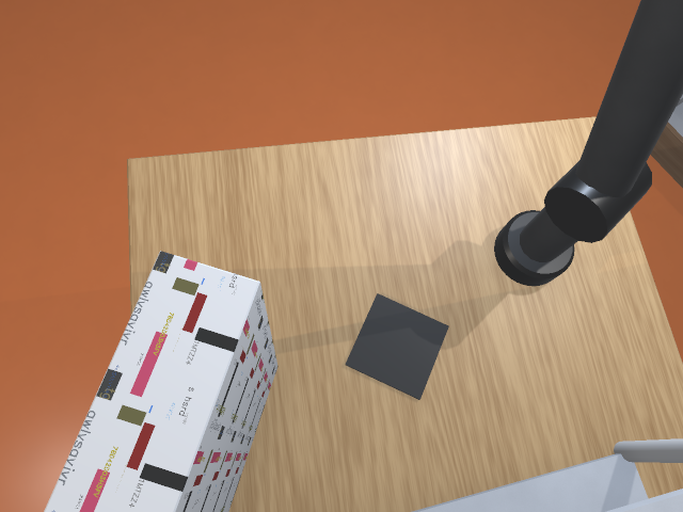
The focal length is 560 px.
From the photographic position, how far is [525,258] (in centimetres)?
56.9

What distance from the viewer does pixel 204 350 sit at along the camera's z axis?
10.53 inches

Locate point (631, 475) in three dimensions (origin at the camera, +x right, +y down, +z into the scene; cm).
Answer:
(27.4, 20.7, 52.7)

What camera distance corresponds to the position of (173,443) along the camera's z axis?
0.252 metres

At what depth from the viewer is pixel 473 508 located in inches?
19.97

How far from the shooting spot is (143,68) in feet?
4.887

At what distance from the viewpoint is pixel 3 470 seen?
114.1cm

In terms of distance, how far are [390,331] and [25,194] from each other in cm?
114.8

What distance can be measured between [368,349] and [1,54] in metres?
1.440

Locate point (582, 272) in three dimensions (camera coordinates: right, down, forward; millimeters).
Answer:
(261, 18, 607)

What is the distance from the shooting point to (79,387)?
1.206m

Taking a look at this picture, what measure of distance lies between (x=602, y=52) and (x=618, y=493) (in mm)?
1460

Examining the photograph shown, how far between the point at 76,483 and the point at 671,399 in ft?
1.827

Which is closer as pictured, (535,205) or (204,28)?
(535,205)

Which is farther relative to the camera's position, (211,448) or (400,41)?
(400,41)

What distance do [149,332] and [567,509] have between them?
0.433 m

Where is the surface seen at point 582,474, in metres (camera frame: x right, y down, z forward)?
(0.226, 0.205, 0.524)

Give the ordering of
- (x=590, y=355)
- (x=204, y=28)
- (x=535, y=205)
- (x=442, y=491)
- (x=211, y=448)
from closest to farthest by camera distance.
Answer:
(x=211, y=448)
(x=442, y=491)
(x=590, y=355)
(x=535, y=205)
(x=204, y=28)

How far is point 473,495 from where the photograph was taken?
1.689 ft

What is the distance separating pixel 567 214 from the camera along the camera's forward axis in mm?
465

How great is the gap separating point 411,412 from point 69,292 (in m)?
1.005

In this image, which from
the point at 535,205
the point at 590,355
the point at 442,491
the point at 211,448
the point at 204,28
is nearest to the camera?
the point at 211,448
